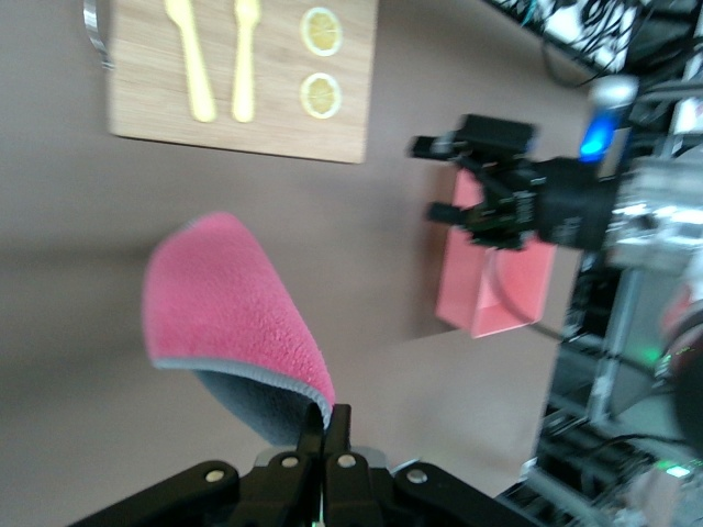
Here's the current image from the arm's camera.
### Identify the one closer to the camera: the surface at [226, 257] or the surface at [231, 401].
the surface at [231, 401]

